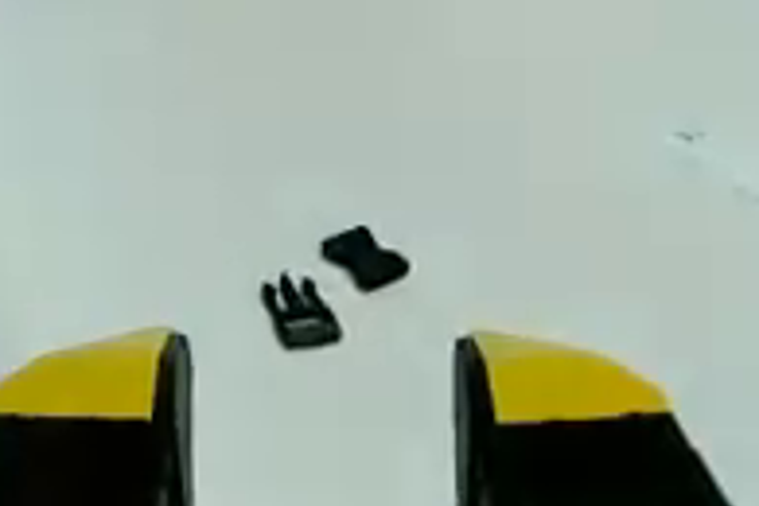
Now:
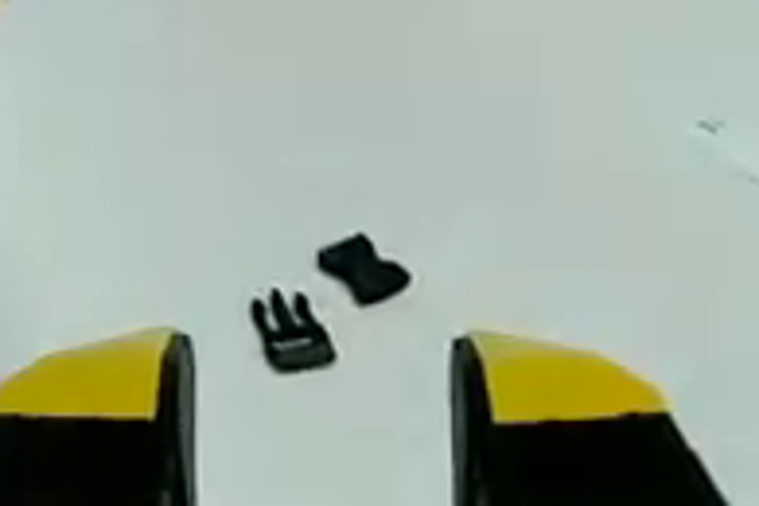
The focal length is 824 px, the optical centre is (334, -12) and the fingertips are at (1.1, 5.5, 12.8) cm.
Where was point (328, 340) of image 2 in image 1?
[335, 320]
